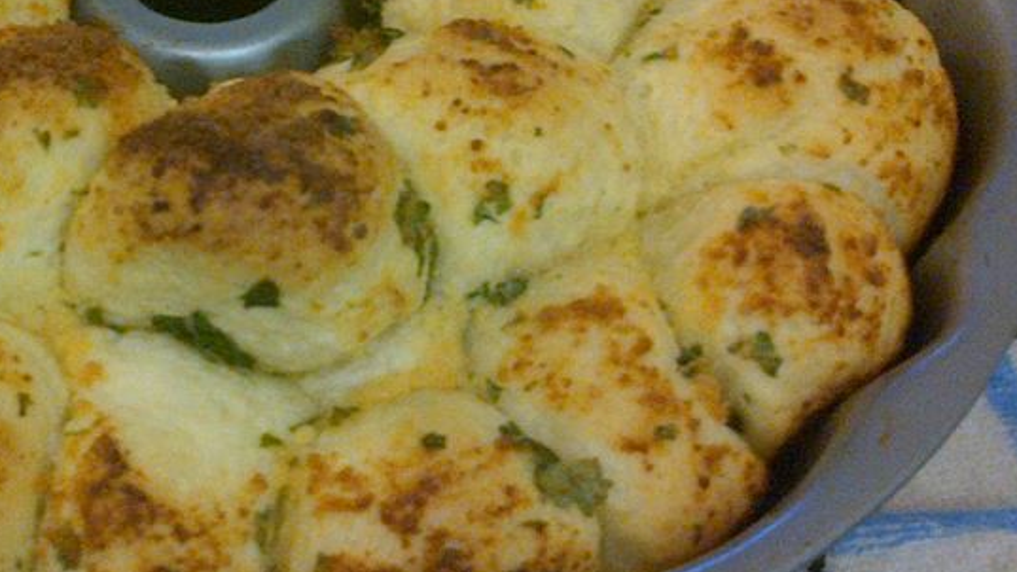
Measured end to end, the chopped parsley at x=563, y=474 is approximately 1.7 centimetres.
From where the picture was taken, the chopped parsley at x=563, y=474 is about 38.2 centimetres away.
